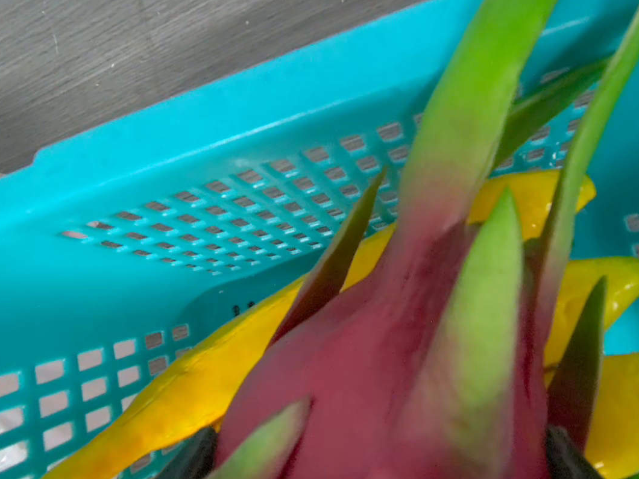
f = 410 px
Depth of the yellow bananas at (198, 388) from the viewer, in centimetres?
14.2
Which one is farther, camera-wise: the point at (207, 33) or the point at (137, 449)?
point at (207, 33)
